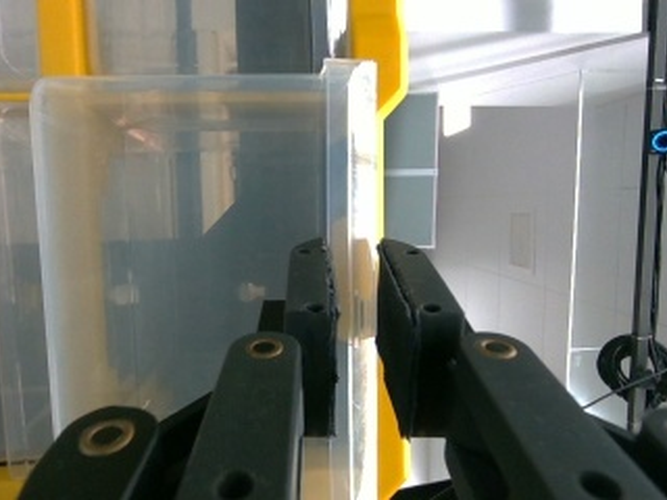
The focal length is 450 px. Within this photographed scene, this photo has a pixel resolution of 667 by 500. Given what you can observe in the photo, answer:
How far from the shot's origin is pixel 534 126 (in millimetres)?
2256

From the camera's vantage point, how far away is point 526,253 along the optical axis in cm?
240.5

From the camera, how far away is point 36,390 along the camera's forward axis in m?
0.121

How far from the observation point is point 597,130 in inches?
80.88

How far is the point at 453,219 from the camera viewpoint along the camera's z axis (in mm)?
2846

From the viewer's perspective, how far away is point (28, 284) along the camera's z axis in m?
0.118

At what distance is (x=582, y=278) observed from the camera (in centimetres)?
216.5

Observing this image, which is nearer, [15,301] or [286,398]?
[286,398]

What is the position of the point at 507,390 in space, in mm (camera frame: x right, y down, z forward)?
(24, 19, 63)

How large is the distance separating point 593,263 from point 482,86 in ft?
3.159

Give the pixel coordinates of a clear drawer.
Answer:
(188, 259)

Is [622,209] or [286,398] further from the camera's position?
[622,209]

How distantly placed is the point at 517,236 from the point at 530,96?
0.735 meters

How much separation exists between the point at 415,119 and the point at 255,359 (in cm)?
213.8

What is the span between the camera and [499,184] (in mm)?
2501

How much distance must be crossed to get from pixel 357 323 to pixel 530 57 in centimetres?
173.5

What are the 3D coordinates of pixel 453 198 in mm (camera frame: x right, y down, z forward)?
(733, -313, 2812)

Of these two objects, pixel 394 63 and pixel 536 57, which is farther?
pixel 536 57
